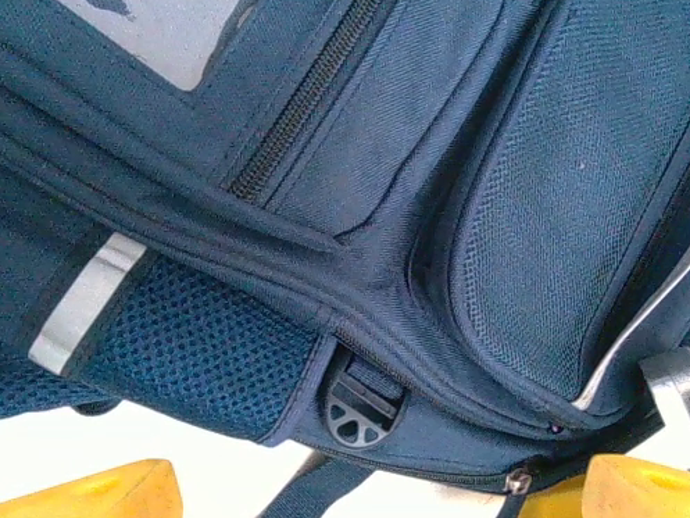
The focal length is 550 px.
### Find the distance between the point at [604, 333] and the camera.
Around 229mm.

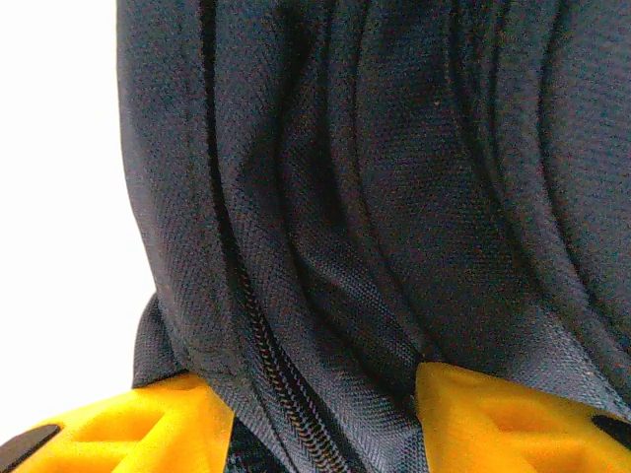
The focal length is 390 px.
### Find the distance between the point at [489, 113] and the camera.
Around 67mm.

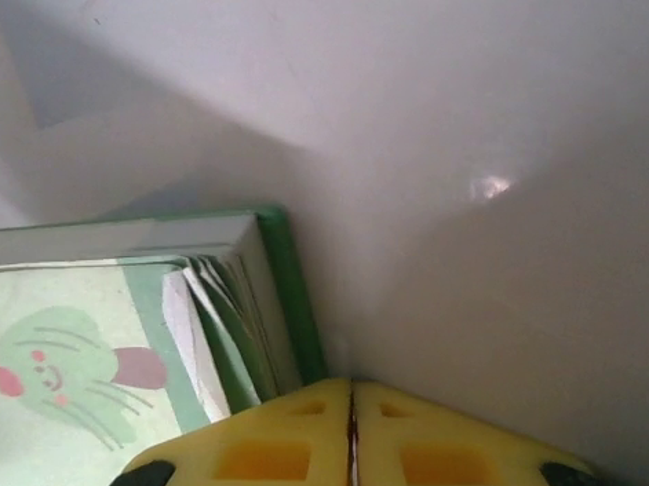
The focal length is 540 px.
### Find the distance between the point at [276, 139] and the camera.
Around 78mm.

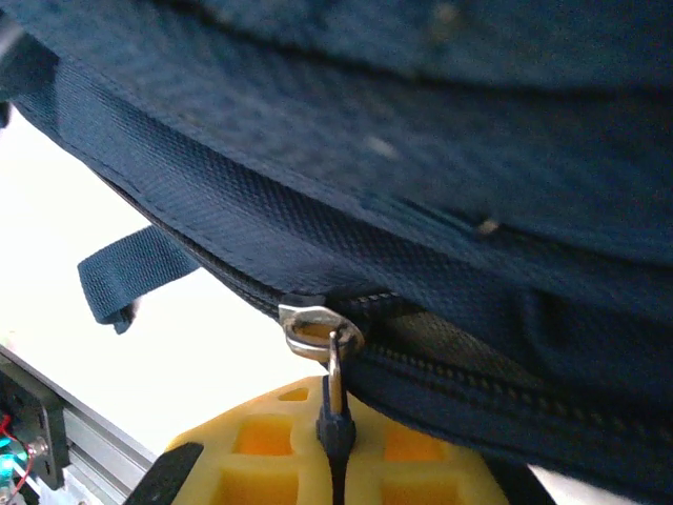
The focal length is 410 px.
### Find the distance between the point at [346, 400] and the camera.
Around 67mm.

